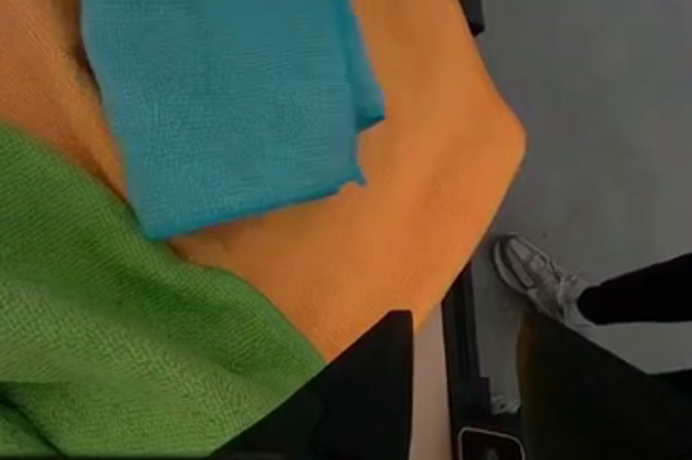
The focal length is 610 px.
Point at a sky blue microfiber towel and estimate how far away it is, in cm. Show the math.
Location: (240, 93)
Endpoints: (95, 73), (352, 10)
Apparent size = √((352 − 95)² + (73 − 10)²) = 265 px
Real size ≈ 10.3 cm
Depth = focal length × real size ÷ apparent size = 610 × 10.3 ÷ 265 = 23.7 cm
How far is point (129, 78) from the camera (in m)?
0.217
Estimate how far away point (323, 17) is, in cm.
25.0
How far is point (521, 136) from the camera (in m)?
0.338
